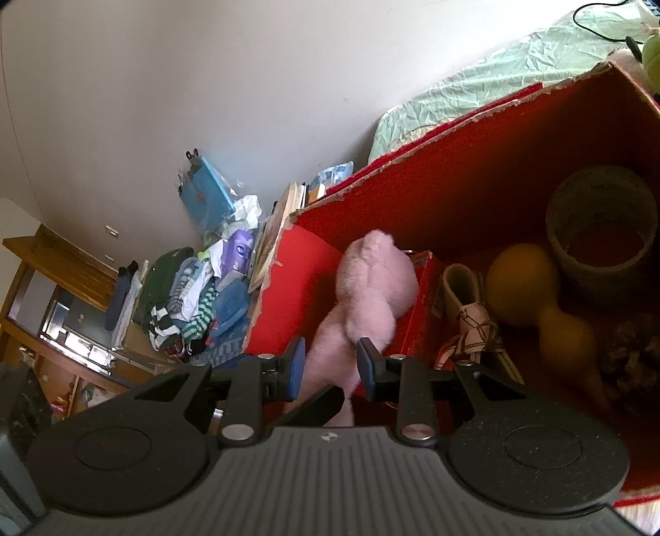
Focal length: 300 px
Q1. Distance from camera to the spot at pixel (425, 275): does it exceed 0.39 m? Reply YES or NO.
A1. NO

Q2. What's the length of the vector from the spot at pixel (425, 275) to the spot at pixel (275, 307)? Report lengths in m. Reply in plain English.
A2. Around 0.125 m, point to point.

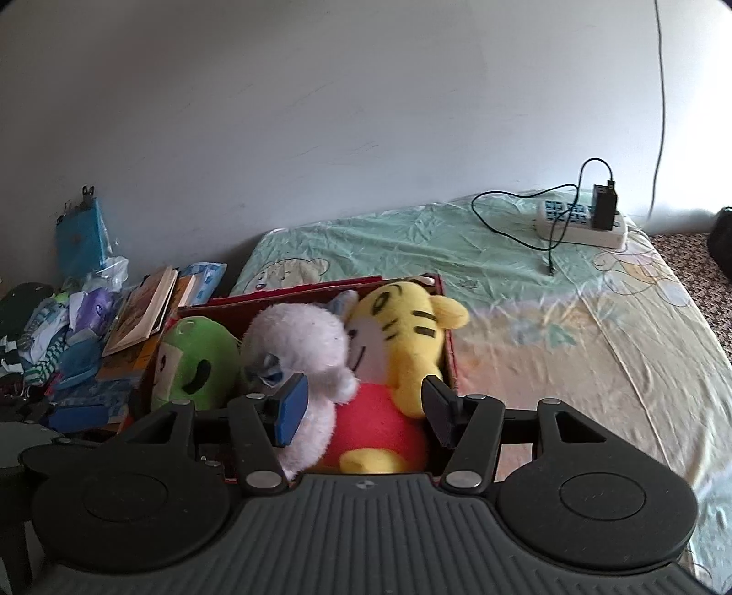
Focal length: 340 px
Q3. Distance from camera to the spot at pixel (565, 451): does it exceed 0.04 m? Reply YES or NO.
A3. YES

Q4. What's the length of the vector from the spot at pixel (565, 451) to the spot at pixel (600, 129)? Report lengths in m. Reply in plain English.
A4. Around 0.731 m, point to point.

